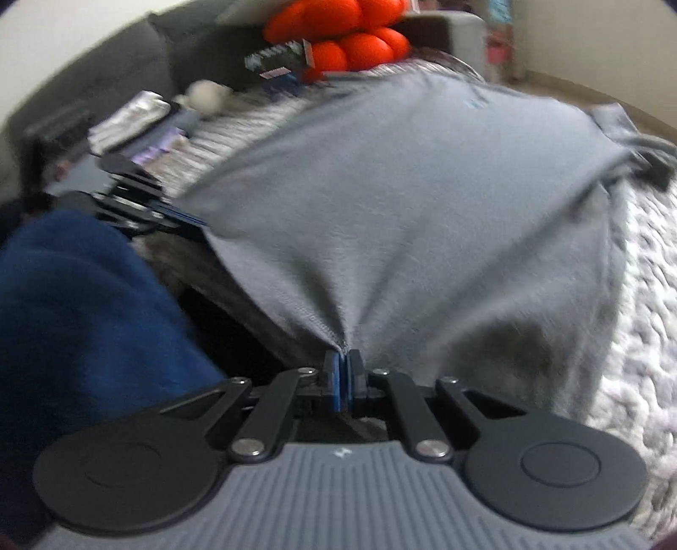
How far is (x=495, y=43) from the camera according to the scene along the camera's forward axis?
130.5cm

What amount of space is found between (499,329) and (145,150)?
2.132ft

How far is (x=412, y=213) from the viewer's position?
0.246 m

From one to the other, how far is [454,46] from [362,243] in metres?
0.704

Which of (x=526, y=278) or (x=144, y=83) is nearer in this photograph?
(x=526, y=278)

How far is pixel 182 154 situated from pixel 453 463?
697 mm

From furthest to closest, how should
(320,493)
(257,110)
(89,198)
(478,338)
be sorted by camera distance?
(257,110) > (89,198) > (478,338) > (320,493)

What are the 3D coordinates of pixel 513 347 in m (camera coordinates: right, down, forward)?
(0.100, 0.038, 0.159)

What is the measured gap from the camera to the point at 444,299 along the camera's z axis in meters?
0.189

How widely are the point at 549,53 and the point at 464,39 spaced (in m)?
1.444

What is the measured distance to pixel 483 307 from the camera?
179 mm

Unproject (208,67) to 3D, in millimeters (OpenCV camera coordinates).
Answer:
(-390, -637, 712)

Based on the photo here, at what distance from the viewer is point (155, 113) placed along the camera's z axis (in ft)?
1.605

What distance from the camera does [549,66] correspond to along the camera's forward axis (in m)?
1.305

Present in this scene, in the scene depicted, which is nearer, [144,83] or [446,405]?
[446,405]

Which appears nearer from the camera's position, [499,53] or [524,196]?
[524,196]

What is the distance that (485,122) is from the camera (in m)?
0.344

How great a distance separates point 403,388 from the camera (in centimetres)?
8.8

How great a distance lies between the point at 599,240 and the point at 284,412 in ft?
0.816

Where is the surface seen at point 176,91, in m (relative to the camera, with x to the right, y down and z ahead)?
(-0.483, -0.563, 0.710)

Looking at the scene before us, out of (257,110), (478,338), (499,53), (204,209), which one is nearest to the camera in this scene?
(478,338)

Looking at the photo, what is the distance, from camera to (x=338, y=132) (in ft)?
1.235

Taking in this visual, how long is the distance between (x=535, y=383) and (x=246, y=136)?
0.590m
